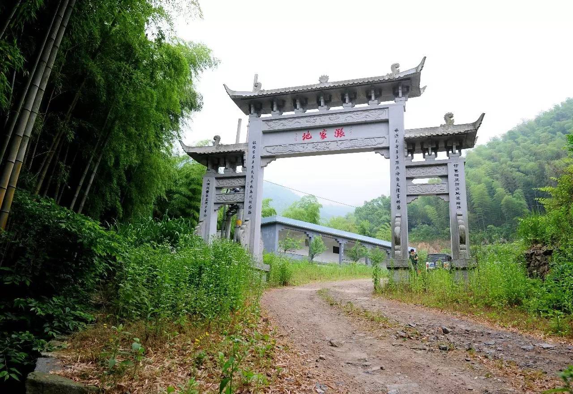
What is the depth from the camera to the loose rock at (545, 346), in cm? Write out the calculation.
Edge pixels: (537, 346), (553, 346)
Actual size across the view: about 17.5 cm
Apparent size = 553 - 537 = 16 px
Focal length: about 360 px
Distance = focal length * actual size / apparent size = 360 * 17.5 / 16 = 393.8 cm
